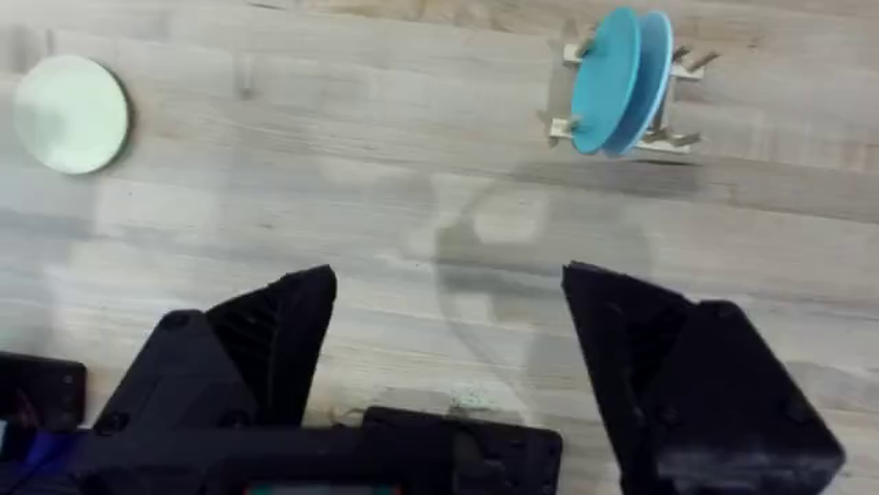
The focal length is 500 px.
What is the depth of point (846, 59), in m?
0.460
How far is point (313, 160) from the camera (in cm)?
49.3
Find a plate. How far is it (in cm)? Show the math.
Pixel: (72, 113)
Edge pixels: (14, 115), (133, 115)
Size in pixels = 133 - 14 = 119 px
Real size ≈ 12.3 cm
Distance from the camera = focal length · real size / size in pixels = 500 · 12.3 / 119 = 51.7 cm
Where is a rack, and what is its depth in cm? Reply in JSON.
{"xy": [675, 138], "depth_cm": 46.2}
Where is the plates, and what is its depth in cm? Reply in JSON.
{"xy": [620, 80], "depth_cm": 37.7}
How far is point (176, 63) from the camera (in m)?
0.492
